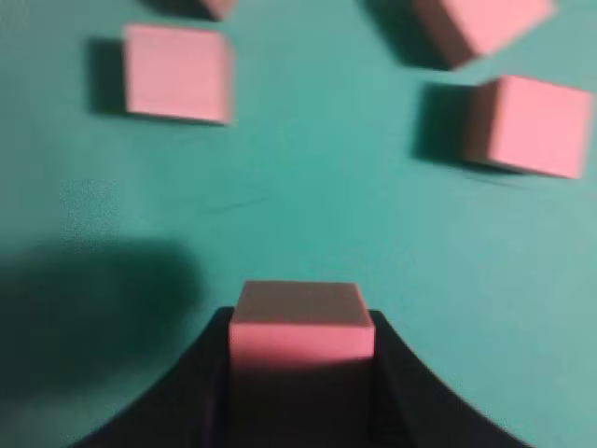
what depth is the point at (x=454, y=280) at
20.1 cm
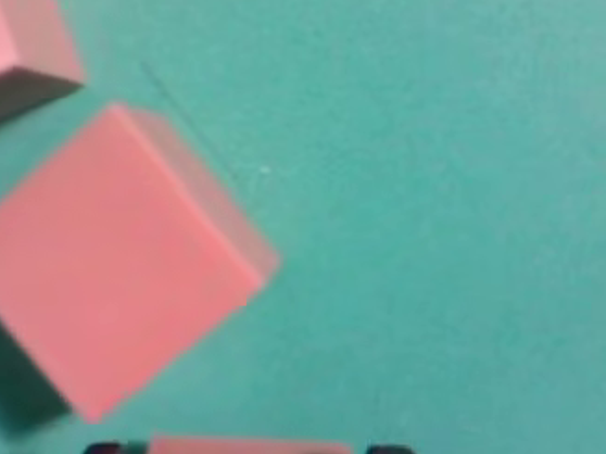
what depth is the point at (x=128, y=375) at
12.0 cm
